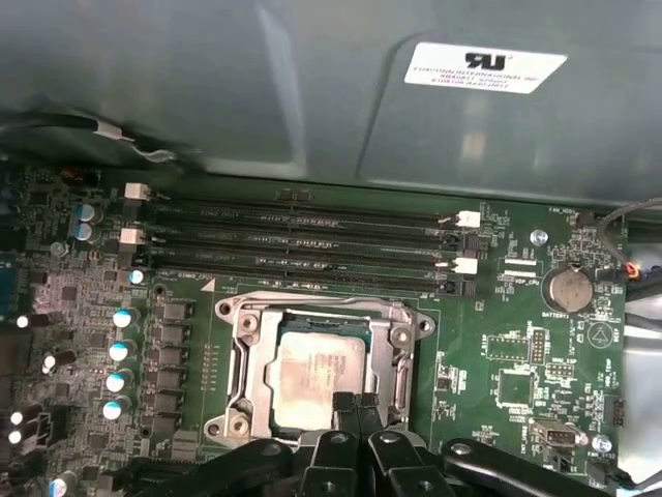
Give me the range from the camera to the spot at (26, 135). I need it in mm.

152 mm

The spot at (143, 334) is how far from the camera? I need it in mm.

192 mm

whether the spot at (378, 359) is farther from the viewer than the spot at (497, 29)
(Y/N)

Y

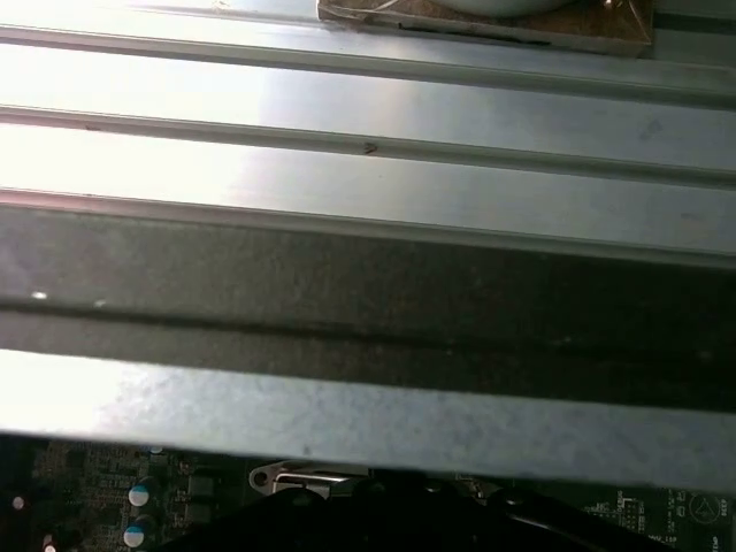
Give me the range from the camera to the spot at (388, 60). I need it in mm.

224 mm

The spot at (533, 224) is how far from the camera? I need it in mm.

220 mm

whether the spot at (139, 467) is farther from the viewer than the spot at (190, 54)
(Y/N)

N

